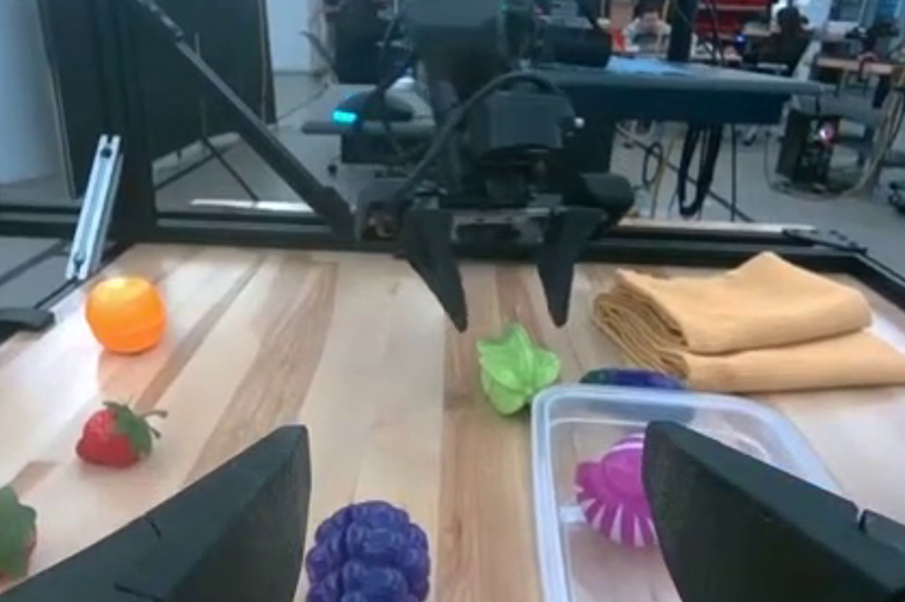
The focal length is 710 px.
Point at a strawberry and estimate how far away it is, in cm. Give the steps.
Pixel: (117, 432)
Edges: (84, 429), (152, 442)
Apparent size = sqrt((152 - 84)^2 + (442 - 429)^2) = 69 px
True size ≈ 3.5 cm
Distance = focal length * true size / apparent size = 710 * 3.5 / 69 = 36.0 cm
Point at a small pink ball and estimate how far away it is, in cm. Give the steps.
Pixel: (613, 501)
Edges: (608, 450), (620, 542)
Apparent size = sqrt((620 - 608)^2 + (542 - 450)^2) = 93 px
True size ≈ 4.1 cm
Distance = focal length * true size / apparent size = 710 * 4.1 / 93 = 31.3 cm
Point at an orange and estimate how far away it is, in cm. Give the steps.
Pixel: (128, 321)
Edges: (85, 316), (165, 316)
Apparent size = 165 - 85 = 80 px
True size ≈ 5.2 cm
Distance = focal length * true size / apparent size = 710 * 5.2 / 80 = 46.1 cm
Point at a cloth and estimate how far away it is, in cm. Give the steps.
Pixel: (752, 328)
Edges: (608, 332), (871, 317)
Apparent size = sqrt((871 - 608)^2 + (332 - 317)^2) = 263 px
True size ≈ 19.8 cm
Distance = focal length * true size / apparent size = 710 * 19.8 / 263 = 53.5 cm
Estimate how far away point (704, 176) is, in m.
1.467
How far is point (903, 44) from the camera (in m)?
4.059
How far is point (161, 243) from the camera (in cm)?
72.6
